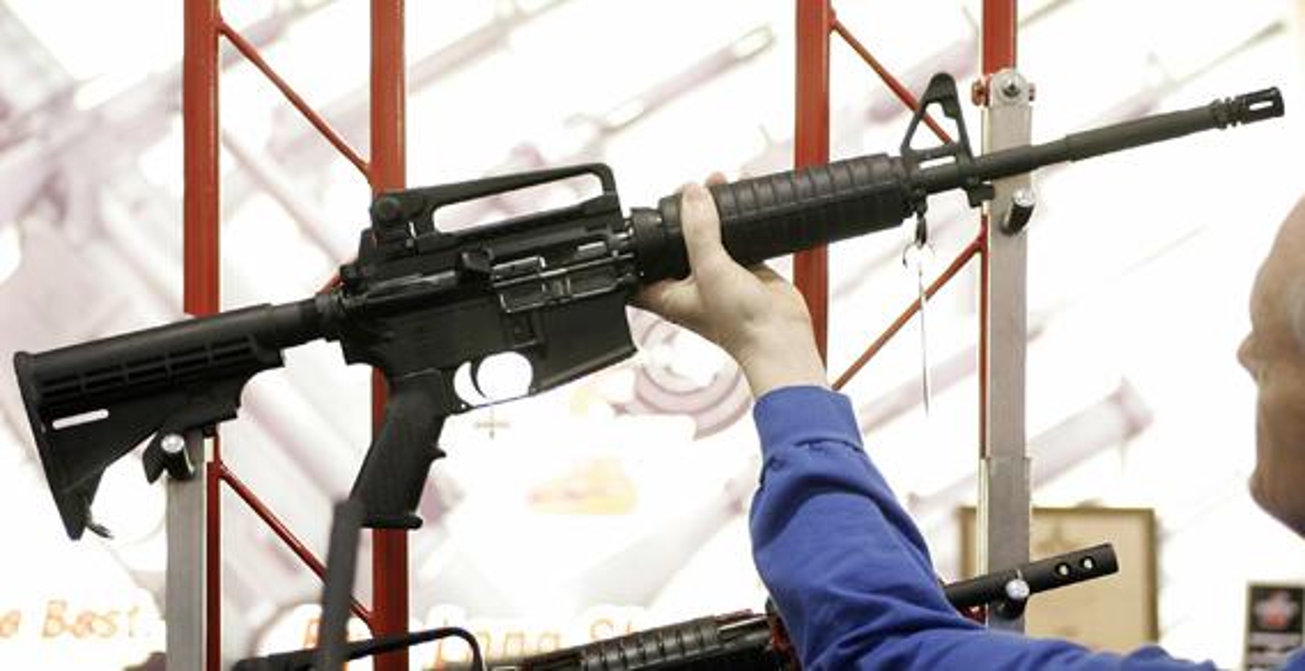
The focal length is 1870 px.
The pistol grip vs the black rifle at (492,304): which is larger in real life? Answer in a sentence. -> Of the black rifle at (492,304) and the pistol grip, the bigger one in real life is the black rifle.
